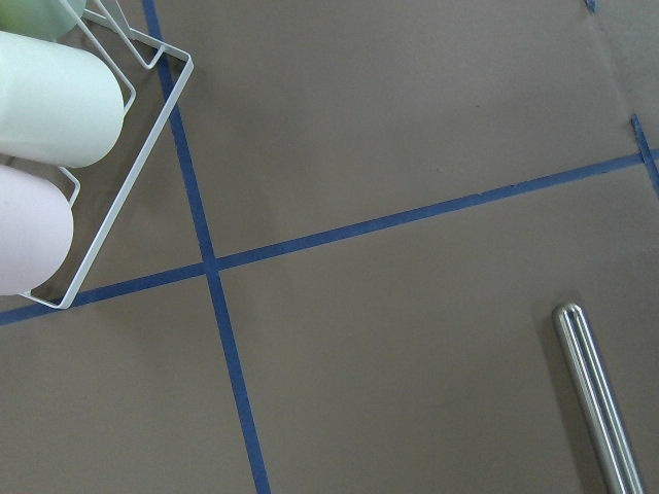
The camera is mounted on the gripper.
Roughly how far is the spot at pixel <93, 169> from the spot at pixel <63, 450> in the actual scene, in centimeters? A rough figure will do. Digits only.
21

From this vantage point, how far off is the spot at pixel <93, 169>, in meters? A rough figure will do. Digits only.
0.38

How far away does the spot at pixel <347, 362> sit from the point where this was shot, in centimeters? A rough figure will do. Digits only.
38

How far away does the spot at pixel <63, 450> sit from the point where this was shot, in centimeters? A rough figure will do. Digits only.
35

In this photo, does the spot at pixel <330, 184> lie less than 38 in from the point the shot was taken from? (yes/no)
yes

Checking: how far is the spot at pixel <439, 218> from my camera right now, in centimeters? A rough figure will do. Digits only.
41

